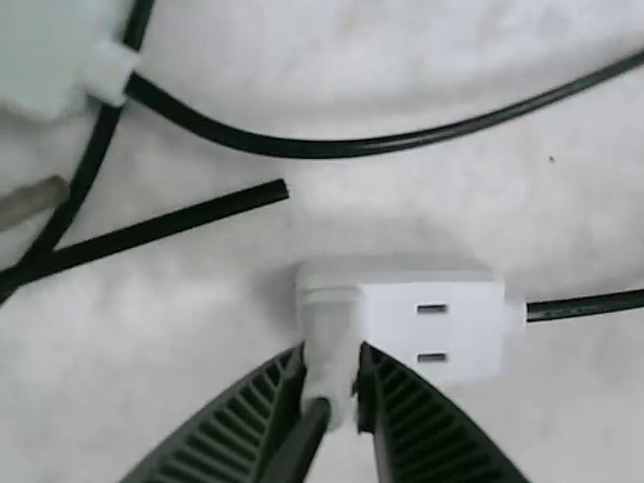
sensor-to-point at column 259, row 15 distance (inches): 5.2
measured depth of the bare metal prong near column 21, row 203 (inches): 5.1
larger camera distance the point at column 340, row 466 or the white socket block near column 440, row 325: point at column 340, row 466
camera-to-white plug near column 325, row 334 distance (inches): 4.9
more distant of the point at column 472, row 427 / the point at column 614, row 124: point at column 614, row 124
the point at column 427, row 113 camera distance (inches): 5.5
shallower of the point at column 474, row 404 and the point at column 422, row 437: point at column 422, row 437
